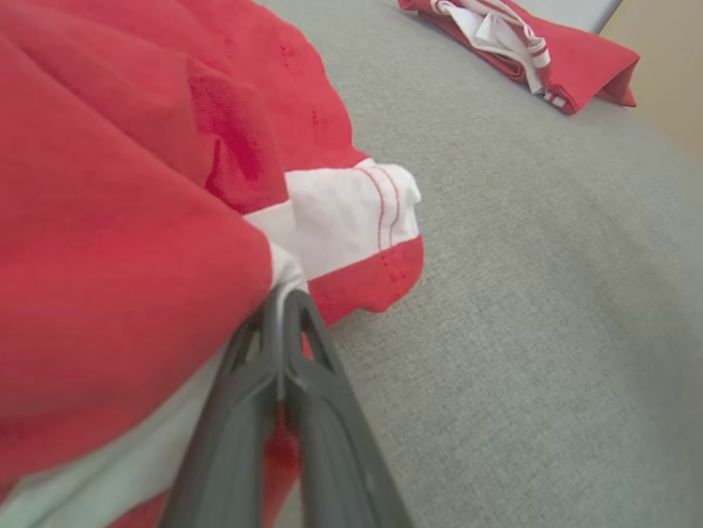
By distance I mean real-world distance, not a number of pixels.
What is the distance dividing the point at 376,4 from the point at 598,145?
0.801ft

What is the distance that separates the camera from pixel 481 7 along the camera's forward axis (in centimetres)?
42.5

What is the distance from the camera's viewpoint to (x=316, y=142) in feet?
0.56

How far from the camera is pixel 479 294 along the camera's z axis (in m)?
0.22

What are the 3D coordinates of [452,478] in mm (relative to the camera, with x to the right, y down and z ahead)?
(34, 73, 157)

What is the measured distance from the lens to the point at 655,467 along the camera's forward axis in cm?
21.2

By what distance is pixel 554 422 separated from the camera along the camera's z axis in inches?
7.69

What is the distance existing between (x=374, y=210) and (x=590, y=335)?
144mm

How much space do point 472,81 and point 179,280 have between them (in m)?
0.36

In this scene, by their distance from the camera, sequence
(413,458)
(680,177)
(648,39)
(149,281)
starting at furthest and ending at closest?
(648,39) > (680,177) > (413,458) > (149,281)

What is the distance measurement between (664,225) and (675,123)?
3.101 ft

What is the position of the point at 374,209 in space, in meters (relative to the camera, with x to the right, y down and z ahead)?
(0.007, -0.018, 0.160)

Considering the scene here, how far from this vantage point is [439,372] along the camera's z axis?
0.592 feet

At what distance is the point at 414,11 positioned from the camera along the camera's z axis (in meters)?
0.48

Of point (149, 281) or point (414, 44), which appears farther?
point (414, 44)

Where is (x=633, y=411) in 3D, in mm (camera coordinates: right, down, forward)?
(126, 67, 224)

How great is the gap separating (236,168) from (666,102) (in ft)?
4.21

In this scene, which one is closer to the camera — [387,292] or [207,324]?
[207,324]

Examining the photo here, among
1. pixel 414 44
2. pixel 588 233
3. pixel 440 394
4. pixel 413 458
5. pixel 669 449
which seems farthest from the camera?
pixel 414 44

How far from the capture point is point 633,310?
0.27 metres

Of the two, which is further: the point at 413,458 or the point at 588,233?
the point at 588,233

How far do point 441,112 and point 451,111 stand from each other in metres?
0.01

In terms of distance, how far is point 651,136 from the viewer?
19.78 inches
